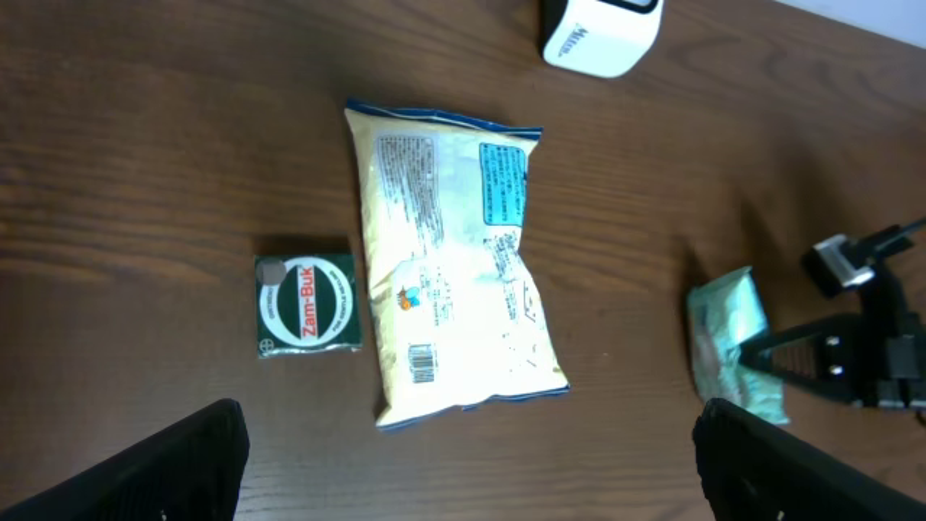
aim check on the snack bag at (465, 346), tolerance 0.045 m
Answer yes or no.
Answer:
no
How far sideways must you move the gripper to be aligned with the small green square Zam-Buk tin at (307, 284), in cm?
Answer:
left by 10.0 cm
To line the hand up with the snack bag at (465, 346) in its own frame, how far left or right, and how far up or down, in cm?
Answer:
left by 0.1 cm, then down by 11.2 cm
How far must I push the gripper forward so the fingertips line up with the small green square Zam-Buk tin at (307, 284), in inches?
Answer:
7.4 in
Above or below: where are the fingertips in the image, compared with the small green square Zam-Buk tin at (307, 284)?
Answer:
below
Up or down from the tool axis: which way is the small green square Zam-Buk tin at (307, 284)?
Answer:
down
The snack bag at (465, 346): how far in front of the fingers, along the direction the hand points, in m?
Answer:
0.179 m
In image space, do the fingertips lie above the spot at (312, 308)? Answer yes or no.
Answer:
no
